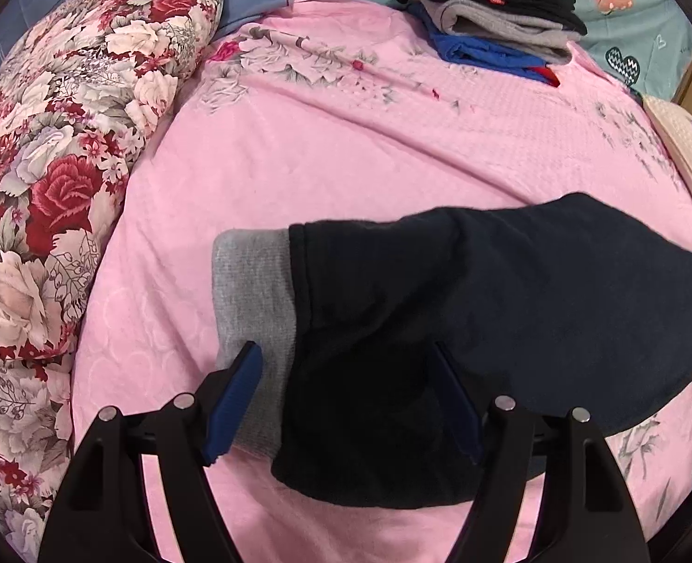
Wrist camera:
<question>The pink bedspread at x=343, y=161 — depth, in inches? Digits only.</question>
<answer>8</answer>
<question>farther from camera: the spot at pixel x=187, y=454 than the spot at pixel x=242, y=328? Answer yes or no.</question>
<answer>No.</answer>
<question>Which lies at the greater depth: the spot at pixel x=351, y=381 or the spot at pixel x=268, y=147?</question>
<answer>spot at pixel x=268, y=147</answer>
